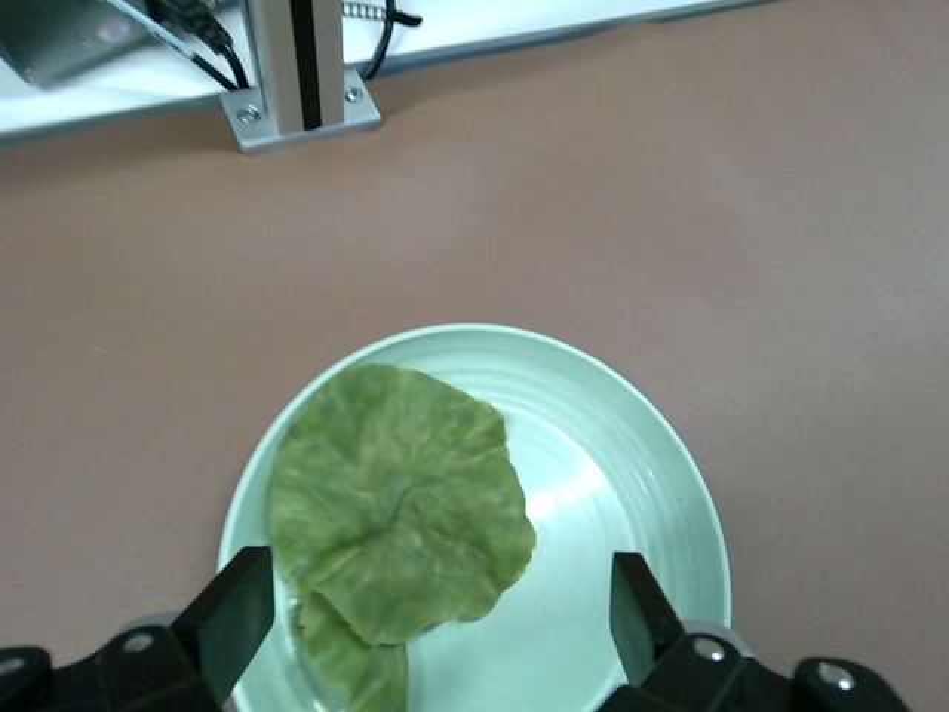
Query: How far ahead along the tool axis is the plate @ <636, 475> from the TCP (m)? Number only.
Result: 0.096
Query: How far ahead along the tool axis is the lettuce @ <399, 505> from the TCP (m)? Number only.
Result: 0.071
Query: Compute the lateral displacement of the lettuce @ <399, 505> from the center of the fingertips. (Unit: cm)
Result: left by 2.2
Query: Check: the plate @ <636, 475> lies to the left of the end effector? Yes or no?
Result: no
